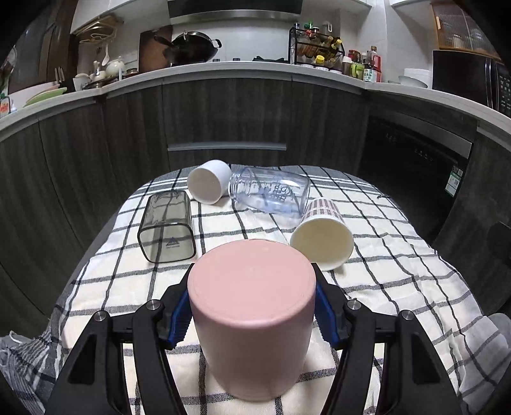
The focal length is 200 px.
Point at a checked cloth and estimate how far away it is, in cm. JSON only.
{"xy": [399, 287], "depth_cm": 19.3}
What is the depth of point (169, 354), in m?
0.133
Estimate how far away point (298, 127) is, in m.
0.853
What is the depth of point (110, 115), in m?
0.738
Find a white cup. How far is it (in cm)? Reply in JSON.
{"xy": [208, 185], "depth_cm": 32.3}
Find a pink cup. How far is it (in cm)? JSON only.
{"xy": [252, 316], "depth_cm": 6.3}
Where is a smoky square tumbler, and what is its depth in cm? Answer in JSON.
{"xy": [166, 231], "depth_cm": 20.9}
